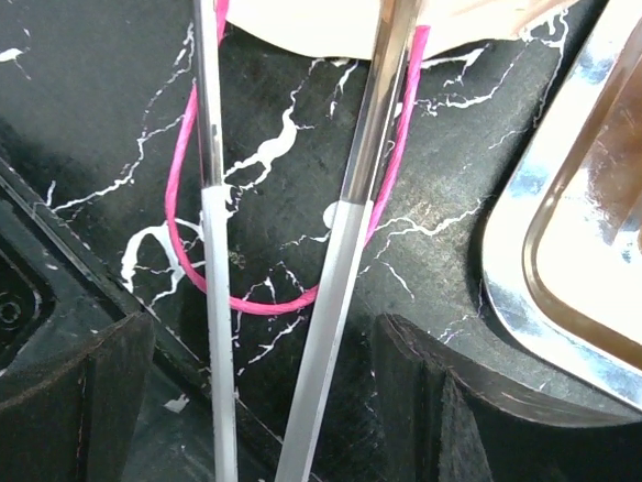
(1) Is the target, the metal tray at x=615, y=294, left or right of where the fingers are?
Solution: right
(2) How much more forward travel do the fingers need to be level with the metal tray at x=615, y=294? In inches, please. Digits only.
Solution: 0.4
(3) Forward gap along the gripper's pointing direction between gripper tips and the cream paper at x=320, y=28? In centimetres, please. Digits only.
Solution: 9.2
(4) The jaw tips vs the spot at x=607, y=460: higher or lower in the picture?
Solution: higher
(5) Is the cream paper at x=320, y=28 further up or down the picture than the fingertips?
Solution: up
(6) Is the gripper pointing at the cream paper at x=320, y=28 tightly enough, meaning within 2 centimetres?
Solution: no
